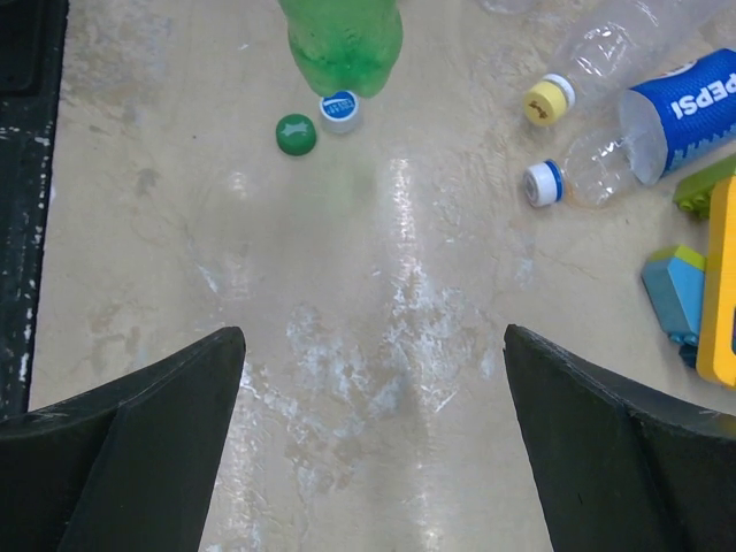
Horizontal move in the image needed to bring the white cap near column 340, row 108 to the yellow cap near column 545, row 102: right.
The photo shows the yellow cap near column 545, row 102, relative to the green bottle, on the right.
depth from camera, the green bottle vs the yellow cap near column 545, row 102: closer
